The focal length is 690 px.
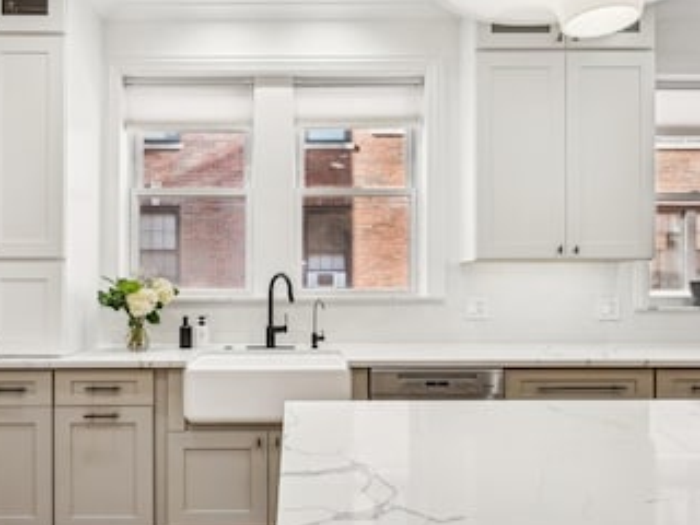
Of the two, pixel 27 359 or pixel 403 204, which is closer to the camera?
pixel 27 359

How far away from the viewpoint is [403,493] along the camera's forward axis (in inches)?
39.9

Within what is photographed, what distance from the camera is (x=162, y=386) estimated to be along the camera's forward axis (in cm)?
308

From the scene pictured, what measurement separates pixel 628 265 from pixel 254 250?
2028mm

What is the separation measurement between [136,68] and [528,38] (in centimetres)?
205

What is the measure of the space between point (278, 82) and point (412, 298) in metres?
1.39

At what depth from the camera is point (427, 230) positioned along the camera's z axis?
382 centimetres

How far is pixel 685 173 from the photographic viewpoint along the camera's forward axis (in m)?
3.95

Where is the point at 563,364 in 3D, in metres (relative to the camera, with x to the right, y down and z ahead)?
(0.94, 0.46, 3.09)

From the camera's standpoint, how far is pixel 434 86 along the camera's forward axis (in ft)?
12.5

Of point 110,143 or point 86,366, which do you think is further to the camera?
point 110,143

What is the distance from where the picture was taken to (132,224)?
3832 millimetres

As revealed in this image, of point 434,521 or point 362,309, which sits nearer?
point 434,521

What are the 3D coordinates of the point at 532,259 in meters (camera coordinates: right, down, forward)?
(0.90, -0.01, 3.49)

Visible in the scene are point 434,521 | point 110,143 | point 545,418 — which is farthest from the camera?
point 110,143

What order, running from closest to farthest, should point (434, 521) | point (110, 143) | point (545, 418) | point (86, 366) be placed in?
point (434, 521) < point (545, 418) < point (86, 366) < point (110, 143)

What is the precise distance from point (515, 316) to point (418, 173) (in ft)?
3.12

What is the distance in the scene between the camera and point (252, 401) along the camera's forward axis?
293 cm

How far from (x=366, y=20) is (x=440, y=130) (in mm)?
711

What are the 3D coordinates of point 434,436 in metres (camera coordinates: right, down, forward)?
(0.18, 0.37, 1.45)

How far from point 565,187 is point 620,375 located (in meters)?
0.97

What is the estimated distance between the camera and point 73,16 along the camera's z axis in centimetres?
330

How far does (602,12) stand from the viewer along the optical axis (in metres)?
1.25
